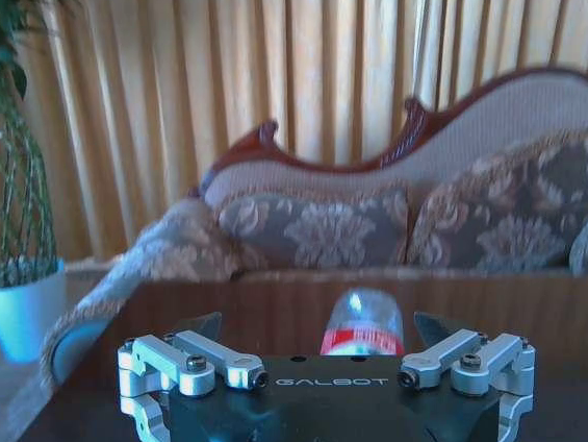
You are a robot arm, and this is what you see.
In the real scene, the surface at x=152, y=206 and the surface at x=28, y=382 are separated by 40.5 in, point to point.
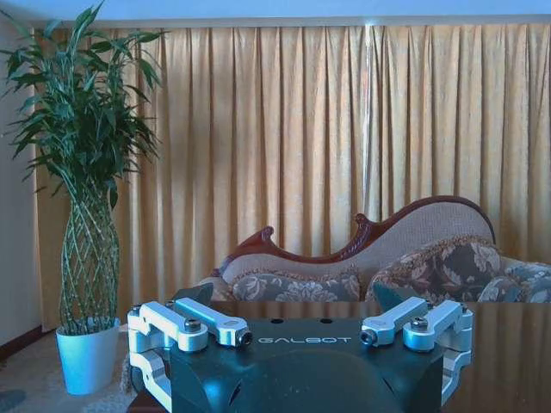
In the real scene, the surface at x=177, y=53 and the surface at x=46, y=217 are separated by 62.9 in, point to point.
